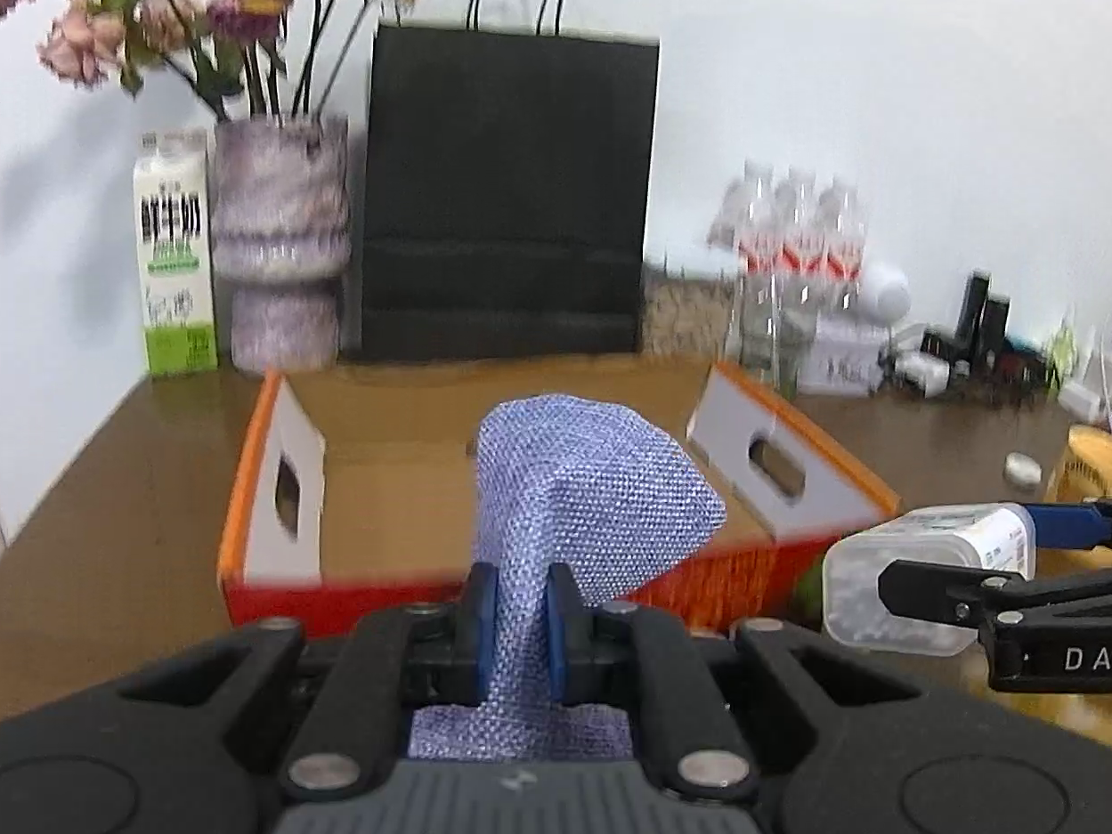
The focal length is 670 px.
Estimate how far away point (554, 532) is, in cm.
15.6
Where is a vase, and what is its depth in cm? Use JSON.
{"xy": [278, 236], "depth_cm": 53.9}
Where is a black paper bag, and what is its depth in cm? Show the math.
Location: (510, 202)
Edges: (356, 191), (647, 208)
Apparent size = sqrt((647 - 356)**2 + (208 - 191)**2) = 291 px
True size ~ 26.2 cm
Depth = focal length * true size / apparent size = 670 * 26.2 / 291 = 60.3 cm
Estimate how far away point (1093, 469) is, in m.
0.365
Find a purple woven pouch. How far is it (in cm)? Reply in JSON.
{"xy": [589, 503], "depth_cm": 16.3}
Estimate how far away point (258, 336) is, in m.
0.592
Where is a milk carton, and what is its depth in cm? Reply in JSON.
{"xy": [172, 254], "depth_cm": 55.4}
